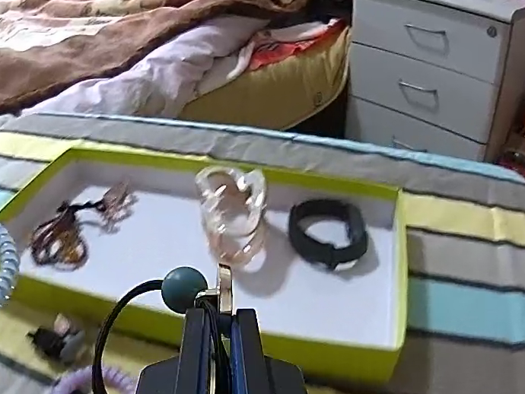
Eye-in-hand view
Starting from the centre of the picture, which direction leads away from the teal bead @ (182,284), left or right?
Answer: right
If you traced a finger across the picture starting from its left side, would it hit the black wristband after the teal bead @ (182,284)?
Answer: yes
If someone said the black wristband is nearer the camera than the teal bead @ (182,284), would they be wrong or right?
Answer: wrong
